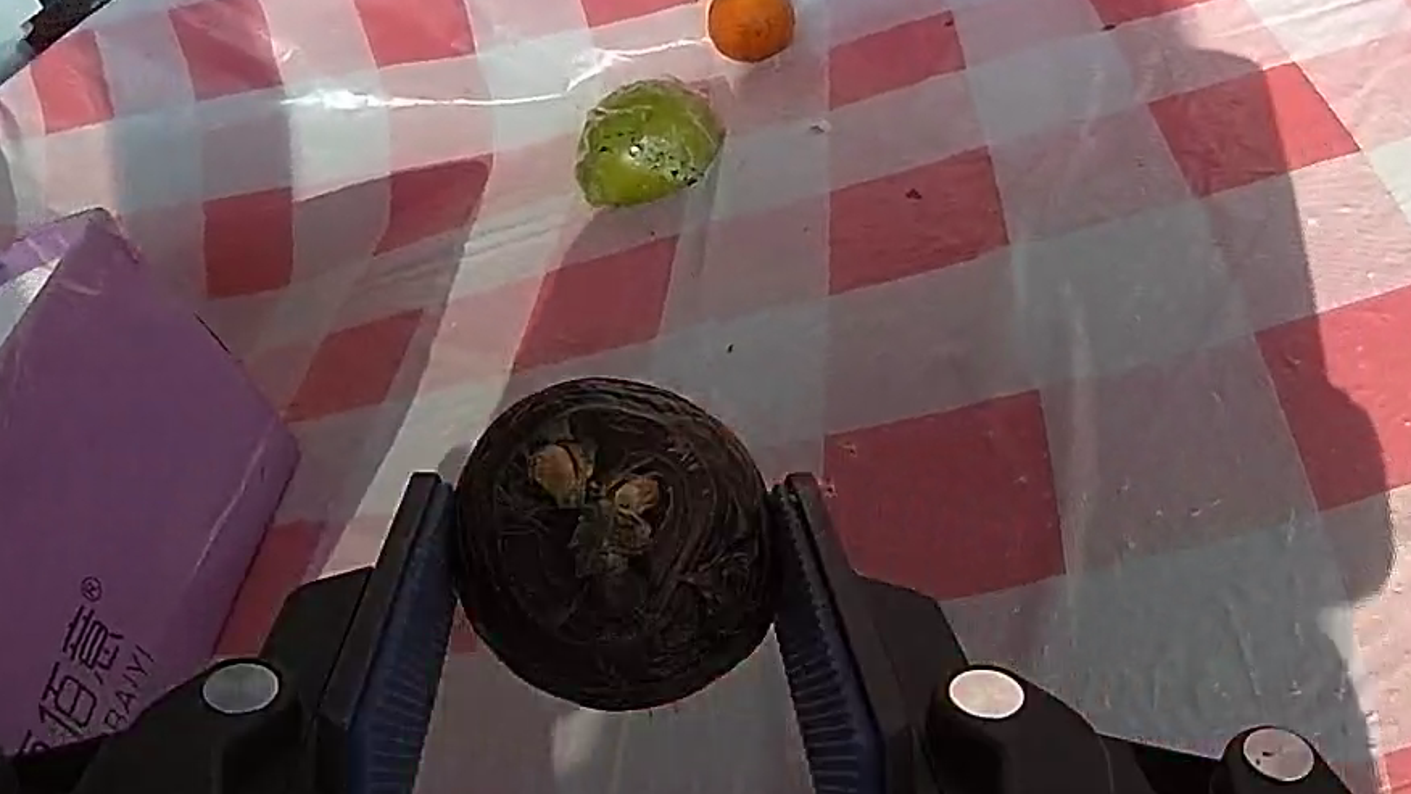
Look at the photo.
Cutting away the image from the bottom up, is the small orange at x=753, y=20 gone before the dark round mangosteen? No.
If a torch held at the camera lights two identical objects, which ends up lit more strongly, the dark round mangosteen or the small orange at x=753, y=20? The dark round mangosteen.
Dragging both straight at the camera, does the dark round mangosteen reach it after the small orange at x=753, y=20? No.
